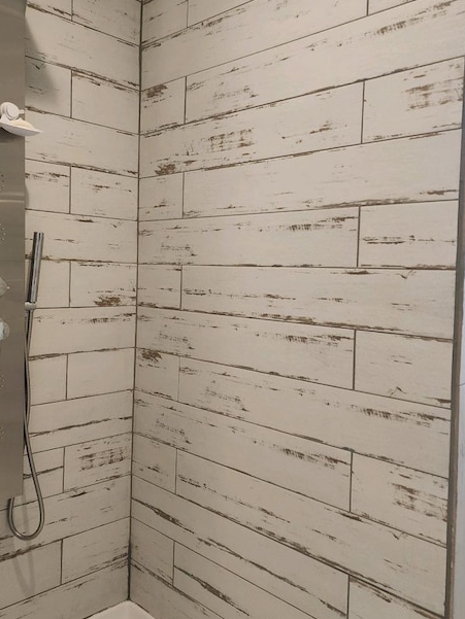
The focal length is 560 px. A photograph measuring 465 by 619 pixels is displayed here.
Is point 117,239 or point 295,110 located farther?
point 117,239

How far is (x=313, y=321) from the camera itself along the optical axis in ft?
4.58

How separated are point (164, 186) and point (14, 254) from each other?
55 cm

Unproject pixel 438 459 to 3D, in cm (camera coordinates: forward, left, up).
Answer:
(119, -42, -31)

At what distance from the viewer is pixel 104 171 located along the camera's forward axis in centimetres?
176

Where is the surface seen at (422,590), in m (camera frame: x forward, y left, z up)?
(1.22, -0.39, -0.58)

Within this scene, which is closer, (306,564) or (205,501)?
(306,564)

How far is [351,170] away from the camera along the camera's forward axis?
131cm

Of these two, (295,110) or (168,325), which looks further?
(168,325)

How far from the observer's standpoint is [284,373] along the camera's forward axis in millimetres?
1468

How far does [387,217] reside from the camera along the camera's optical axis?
4.09ft

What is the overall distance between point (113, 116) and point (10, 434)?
40.8 inches

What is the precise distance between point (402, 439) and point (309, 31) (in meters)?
0.99

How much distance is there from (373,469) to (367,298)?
15.1 inches

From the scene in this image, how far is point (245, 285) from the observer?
1.55m

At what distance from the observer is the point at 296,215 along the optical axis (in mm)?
1421

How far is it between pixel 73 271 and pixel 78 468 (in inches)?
24.8

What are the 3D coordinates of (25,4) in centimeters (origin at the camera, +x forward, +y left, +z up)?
(140, 54, 80)

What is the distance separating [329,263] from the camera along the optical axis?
1.36 m

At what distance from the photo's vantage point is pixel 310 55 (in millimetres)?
1366

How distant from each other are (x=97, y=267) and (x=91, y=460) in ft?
2.07
